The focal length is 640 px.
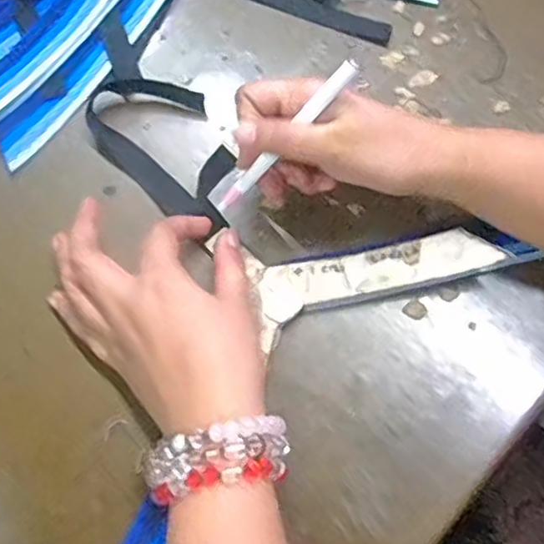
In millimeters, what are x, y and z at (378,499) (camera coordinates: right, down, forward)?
(55, 114, 344)

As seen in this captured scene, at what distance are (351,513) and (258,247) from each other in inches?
6.03

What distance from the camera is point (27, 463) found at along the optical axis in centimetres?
35.5

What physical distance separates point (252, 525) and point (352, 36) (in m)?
0.32

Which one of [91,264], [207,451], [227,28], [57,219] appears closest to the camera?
[207,451]

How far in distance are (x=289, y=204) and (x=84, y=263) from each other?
0.422 ft

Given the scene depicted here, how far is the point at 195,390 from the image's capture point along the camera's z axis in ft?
1.01

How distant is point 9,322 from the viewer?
1.247 ft

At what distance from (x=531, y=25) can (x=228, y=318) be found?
1.026 feet

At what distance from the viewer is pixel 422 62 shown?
0.43 metres

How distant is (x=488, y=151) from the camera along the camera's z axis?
323 mm

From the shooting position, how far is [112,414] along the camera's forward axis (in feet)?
1.18

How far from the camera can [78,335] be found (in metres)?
0.36

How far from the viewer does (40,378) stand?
1.209 ft

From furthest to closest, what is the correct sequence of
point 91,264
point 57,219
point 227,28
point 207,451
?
1. point 227,28
2. point 57,219
3. point 91,264
4. point 207,451

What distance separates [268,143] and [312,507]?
188mm

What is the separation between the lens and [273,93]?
0.33m

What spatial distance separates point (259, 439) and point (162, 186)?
17.5 centimetres

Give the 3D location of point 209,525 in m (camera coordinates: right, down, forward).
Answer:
(-0.027, 0.107, 0.289)

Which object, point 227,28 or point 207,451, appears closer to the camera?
point 207,451

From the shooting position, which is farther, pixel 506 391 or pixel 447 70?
pixel 447 70

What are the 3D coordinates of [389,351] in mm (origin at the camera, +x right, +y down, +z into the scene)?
(66, 43, 365)

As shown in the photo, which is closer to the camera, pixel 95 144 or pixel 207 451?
pixel 207 451
